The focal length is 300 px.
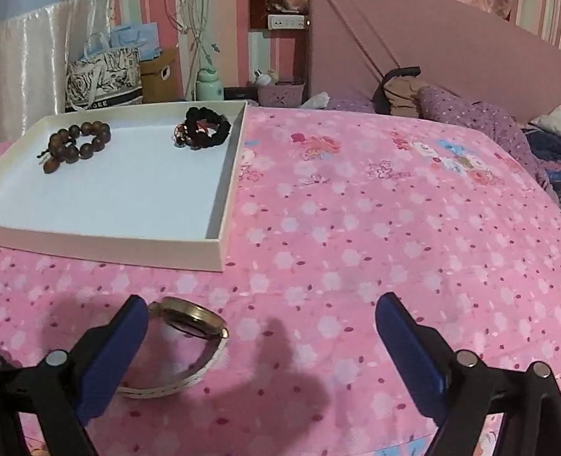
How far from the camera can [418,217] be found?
10.27 inches

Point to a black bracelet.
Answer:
(206,127)

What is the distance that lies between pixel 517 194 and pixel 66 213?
20.77 inches

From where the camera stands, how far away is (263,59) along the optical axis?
44.54 inches

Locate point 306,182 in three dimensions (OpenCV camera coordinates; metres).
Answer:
(0.026, -0.045, 0.299)

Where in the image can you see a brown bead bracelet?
[77, 143]

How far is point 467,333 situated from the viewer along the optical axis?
0.593ft

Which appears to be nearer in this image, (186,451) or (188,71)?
(186,451)

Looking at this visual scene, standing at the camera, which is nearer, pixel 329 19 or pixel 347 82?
pixel 329 19

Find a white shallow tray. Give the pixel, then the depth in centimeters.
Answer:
[95,235], 19.1 centimeters

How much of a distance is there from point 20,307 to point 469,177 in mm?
479

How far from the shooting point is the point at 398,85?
41.41 inches

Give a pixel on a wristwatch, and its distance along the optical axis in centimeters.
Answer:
(186,324), 16.4 centimeters

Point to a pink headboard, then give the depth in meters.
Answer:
[431,34], 0.987 meters

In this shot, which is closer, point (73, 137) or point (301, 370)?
point (301, 370)

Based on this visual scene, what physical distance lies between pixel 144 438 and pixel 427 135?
1.517ft

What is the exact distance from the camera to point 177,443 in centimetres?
13.1

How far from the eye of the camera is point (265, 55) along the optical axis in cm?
112.3

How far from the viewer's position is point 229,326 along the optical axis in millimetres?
190

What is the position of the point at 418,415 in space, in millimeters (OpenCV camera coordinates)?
(85, 114, 145)

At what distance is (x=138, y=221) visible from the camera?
0.25m

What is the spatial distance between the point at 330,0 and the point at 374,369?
1194 millimetres
